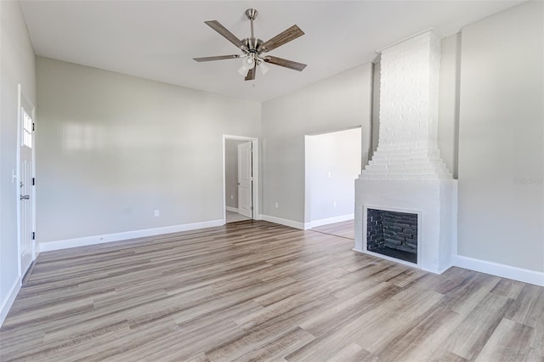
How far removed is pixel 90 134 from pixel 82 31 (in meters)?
1.76

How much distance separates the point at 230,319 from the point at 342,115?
156 inches

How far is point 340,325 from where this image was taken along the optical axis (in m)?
2.08

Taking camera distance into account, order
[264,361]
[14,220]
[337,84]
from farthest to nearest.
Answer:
1. [337,84]
2. [14,220]
3. [264,361]

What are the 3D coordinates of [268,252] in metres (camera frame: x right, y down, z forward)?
(-0.06, 1.14, 3.98)

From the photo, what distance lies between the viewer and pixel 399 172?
3607mm

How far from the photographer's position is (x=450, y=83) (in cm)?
349

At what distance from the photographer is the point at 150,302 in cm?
246

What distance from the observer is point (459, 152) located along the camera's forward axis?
335 centimetres

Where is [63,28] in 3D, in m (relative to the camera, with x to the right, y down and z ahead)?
(-2.72, -1.99, 3.27)

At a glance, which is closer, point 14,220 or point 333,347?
point 333,347

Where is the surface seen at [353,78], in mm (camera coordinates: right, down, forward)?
(1469, -1853, 4539)

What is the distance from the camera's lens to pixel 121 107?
4.75m

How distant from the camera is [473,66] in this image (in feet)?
10.6

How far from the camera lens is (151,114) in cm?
509

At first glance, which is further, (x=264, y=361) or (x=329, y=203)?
(x=329, y=203)

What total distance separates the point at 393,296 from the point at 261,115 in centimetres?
537

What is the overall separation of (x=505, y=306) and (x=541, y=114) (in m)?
2.09

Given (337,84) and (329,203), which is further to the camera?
(329,203)

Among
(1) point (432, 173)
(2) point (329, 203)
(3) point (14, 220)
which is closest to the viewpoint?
(3) point (14, 220)

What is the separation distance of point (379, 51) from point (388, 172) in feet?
6.21

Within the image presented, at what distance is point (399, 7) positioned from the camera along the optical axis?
2.89m

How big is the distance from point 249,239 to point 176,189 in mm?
1970
